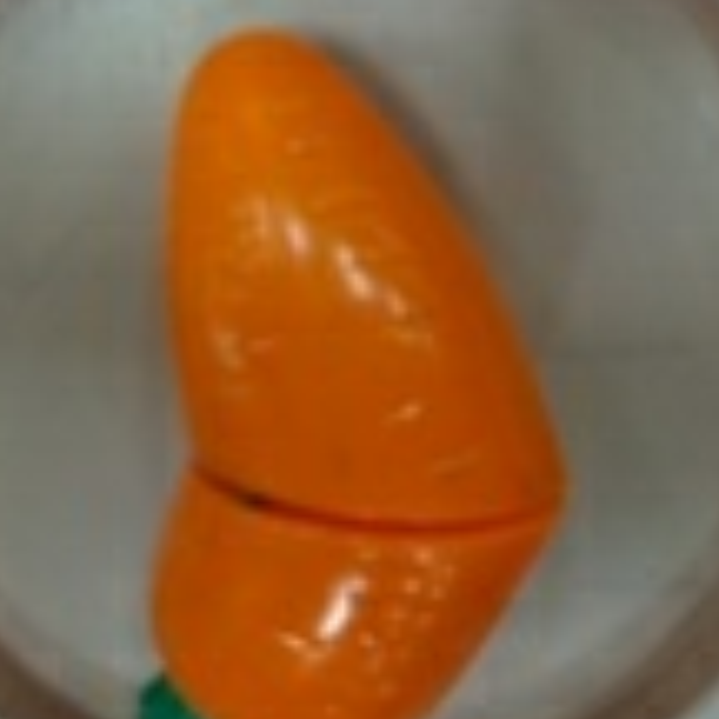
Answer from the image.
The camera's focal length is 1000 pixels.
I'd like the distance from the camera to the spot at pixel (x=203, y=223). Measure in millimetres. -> About 88 mm.
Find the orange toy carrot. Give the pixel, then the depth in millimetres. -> (x=356, y=409), 83 mm
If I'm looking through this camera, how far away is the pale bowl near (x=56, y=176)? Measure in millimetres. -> About 110 mm.
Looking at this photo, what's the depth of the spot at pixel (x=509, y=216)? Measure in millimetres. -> About 108 mm.
